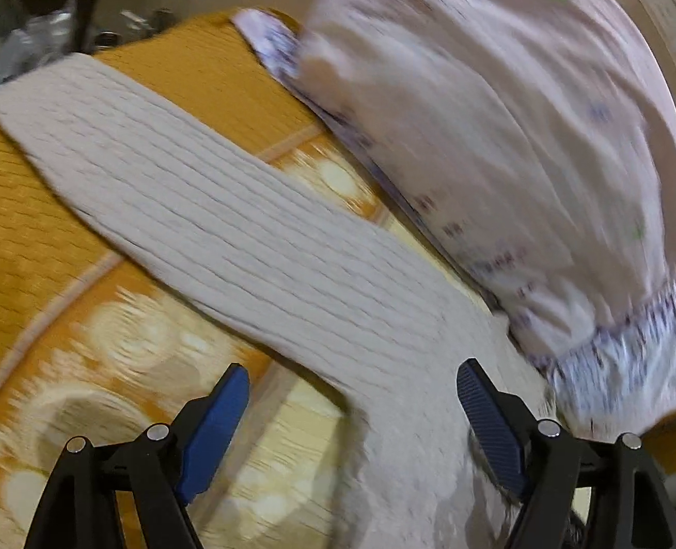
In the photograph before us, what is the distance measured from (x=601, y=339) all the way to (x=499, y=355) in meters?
0.21

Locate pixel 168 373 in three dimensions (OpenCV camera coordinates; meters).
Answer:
(-0.074, 0.042, 0.119)

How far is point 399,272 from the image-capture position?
0.24m

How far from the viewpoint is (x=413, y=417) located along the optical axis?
188 mm

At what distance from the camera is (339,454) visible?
15.2cm

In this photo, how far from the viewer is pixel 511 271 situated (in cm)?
28.8

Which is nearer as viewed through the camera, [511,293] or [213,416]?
[213,416]

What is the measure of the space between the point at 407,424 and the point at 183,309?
147mm

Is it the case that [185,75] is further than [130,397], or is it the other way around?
[185,75]

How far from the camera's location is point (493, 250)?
275 millimetres

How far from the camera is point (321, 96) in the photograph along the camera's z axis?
260 millimetres

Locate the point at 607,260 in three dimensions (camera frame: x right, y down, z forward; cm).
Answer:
(26.8, -1.6, 23.4)

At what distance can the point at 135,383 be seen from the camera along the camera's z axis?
0.352 ft

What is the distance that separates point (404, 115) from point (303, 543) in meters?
0.29

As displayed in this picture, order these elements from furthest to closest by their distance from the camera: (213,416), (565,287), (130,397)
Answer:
(565,287)
(130,397)
(213,416)

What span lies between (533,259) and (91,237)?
0.34 m

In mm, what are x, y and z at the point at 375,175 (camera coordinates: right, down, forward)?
(35, -95, 294)

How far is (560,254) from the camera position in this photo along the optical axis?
25.2 cm

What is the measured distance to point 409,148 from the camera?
24.3cm

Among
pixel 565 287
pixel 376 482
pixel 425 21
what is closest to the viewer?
pixel 376 482

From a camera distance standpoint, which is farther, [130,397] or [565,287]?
[565,287]

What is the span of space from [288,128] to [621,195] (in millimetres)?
293

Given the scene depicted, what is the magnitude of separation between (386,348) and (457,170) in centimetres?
15.1
